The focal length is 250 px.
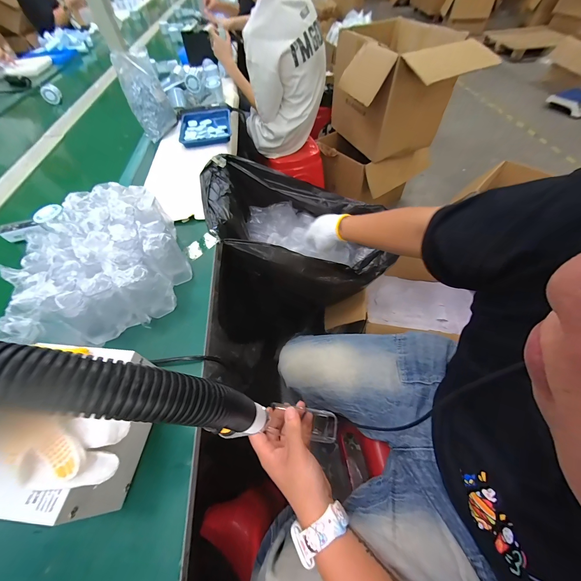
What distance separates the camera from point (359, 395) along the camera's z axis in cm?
50.6

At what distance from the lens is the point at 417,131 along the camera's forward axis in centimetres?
131.0

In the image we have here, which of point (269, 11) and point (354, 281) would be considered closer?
point (354, 281)

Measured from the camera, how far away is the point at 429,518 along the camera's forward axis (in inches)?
13.60

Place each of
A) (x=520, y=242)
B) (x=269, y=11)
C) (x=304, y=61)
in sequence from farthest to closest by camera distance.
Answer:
1. (x=304, y=61)
2. (x=269, y=11)
3. (x=520, y=242)

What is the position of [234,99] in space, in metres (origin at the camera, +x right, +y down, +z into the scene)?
(-0.235, -0.801, 1.052)

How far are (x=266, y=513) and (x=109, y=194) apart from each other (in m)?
0.771

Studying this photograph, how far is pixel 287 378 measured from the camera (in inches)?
23.36

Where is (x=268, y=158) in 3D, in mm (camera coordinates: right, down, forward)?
(-113, -665, 1267)

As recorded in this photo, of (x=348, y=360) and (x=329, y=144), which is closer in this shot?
(x=348, y=360)

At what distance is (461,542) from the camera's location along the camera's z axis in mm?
321

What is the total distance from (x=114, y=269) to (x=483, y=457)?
1.746 ft

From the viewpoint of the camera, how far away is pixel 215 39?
3.602 ft

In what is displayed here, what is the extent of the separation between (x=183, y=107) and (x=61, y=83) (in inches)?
52.55

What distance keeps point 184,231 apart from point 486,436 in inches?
24.19

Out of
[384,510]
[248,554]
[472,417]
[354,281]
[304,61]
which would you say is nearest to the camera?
[472,417]

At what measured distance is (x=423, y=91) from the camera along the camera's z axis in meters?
1.087

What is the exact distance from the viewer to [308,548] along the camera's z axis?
0.278 m

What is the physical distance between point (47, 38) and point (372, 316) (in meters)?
2.738

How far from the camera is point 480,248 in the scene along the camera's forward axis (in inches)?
9.92

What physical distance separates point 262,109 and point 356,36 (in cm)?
53.5

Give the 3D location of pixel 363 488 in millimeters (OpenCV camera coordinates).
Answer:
(124, 338, 429)
